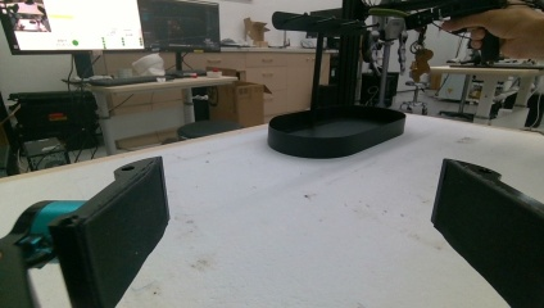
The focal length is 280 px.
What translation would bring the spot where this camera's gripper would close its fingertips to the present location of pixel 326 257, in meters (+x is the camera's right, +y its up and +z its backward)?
(0.029, -0.065, -0.082)

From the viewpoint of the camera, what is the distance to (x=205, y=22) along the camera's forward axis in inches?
76.49

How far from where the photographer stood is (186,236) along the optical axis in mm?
219

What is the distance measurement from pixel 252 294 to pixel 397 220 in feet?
0.477

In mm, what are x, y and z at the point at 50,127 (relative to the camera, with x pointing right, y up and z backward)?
(-1693, 201, -2110)

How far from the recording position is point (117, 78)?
1472 mm

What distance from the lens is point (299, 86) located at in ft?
11.088

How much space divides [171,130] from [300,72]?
1851 millimetres

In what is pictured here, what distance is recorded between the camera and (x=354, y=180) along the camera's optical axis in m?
0.320

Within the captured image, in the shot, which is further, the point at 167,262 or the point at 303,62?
the point at 303,62

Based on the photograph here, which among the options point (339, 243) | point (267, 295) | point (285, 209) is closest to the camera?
point (267, 295)

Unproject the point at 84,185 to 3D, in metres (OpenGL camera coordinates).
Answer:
(-0.207, -0.035, -0.304)

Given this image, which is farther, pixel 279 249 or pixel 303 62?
pixel 303 62

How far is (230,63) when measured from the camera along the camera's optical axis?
2.695 metres

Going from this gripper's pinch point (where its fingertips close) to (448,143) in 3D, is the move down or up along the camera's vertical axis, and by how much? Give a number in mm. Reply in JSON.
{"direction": "up", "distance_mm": 26}

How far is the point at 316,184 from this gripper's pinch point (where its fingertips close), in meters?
0.202

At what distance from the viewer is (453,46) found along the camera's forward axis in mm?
3889

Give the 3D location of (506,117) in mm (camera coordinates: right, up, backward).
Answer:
(1983, 310, -2341)

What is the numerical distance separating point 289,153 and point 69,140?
240.5 cm

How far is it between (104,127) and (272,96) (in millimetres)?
1870

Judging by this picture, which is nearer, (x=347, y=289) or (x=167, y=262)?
(x=347, y=289)

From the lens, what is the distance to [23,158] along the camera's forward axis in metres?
1.518

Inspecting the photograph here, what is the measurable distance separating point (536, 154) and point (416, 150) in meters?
0.170

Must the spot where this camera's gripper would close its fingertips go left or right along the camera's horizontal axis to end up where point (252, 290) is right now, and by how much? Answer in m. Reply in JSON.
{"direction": "left", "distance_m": 0.022}

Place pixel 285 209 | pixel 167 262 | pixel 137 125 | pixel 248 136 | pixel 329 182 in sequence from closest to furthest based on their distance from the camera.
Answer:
pixel 167 262 → pixel 285 209 → pixel 329 182 → pixel 248 136 → pixel 137 125

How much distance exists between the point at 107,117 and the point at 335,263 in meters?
1.791

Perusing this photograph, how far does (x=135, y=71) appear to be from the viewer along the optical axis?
1.766 m
